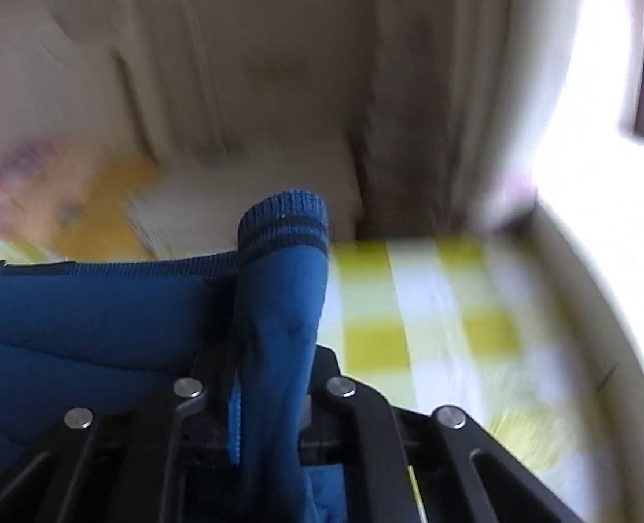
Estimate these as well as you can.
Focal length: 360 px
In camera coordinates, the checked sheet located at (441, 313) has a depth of 0.32m.
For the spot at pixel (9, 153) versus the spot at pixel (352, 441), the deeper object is the spot at pixel (9, 153).
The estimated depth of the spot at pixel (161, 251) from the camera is 0.81m.
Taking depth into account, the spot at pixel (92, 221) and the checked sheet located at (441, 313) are 0.84m apart.
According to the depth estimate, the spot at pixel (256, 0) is 0.76m from the camera.
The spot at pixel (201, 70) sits 0.87m from the camera.
